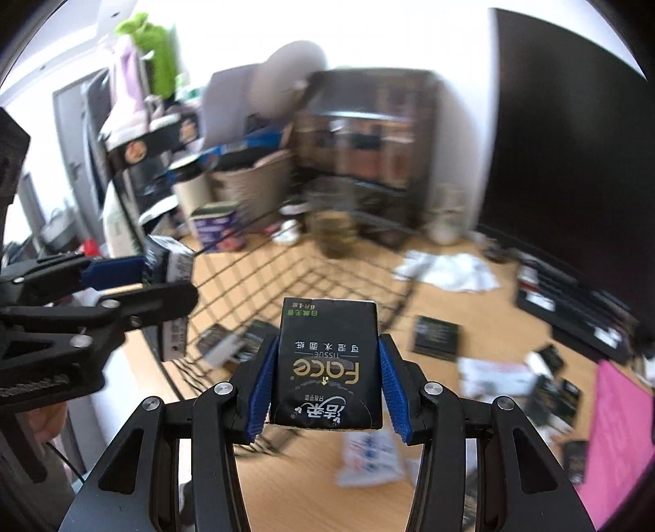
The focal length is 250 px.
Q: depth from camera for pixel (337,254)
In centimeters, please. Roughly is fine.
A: Approximately 48 cm.
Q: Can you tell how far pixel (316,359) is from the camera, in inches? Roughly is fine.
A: Maybe 4 in.
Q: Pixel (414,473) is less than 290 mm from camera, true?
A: Yes.
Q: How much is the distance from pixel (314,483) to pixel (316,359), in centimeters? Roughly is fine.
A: approx 19 cm
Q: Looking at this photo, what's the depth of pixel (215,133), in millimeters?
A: Looks like 412 mm.
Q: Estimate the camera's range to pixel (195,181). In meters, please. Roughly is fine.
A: The depth is 0.44 m.
